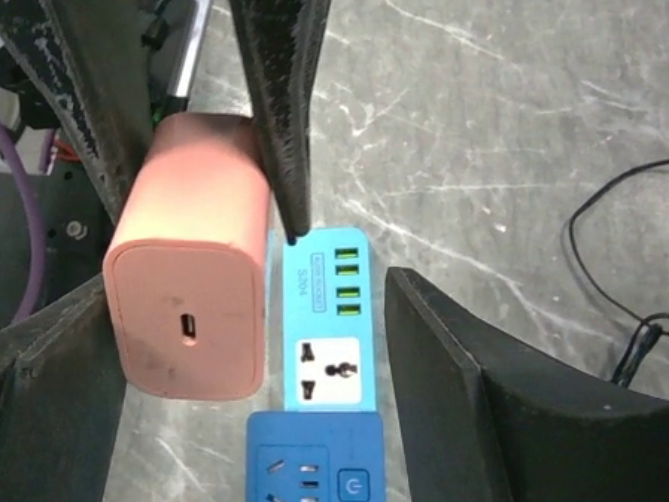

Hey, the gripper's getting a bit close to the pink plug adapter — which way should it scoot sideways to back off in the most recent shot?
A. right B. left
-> A
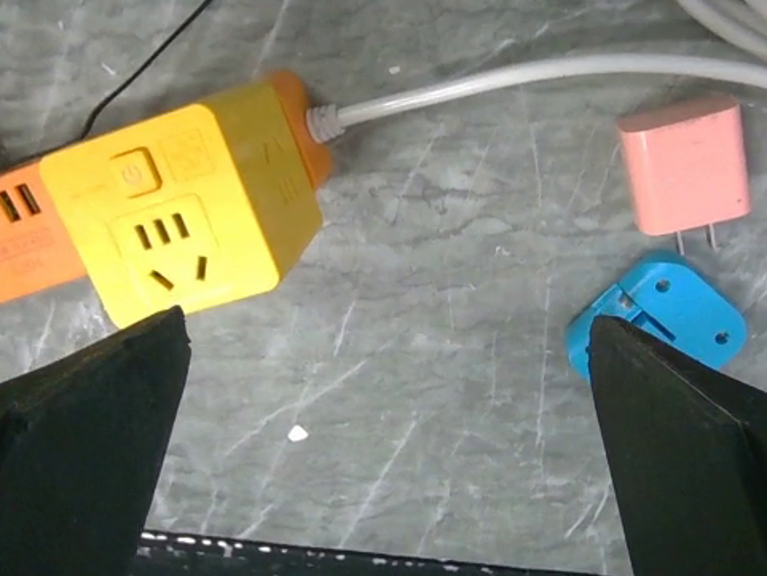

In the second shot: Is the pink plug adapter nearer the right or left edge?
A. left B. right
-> B
